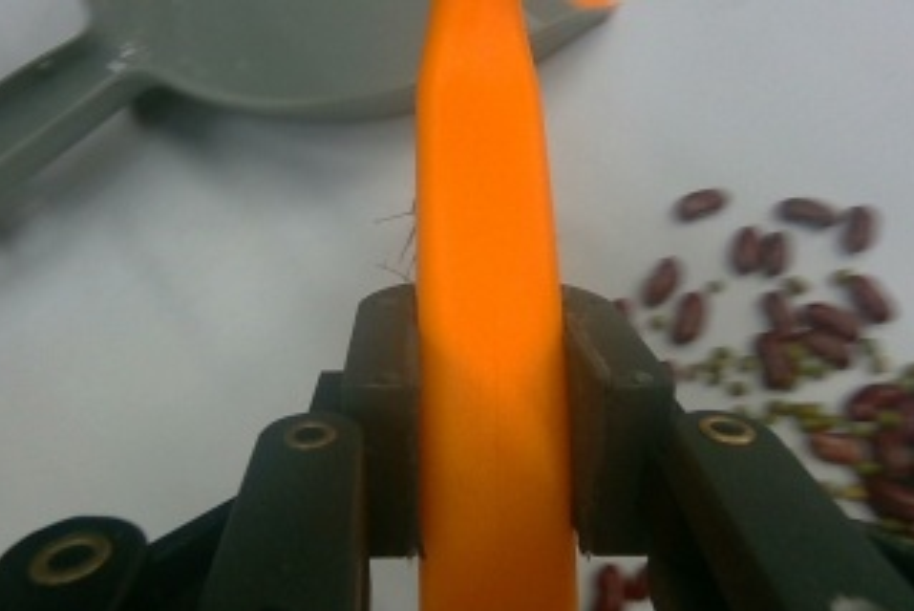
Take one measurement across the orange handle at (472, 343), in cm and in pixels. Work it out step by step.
True size ≈ 2.0 cm
Endpoints: (422, 344), (560, 343)
Size in the image = √((560 − 422)² + (344 − 343)²) = 138 px
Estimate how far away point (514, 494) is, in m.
0.08
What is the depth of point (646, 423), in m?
0.08
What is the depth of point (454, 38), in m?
0.09
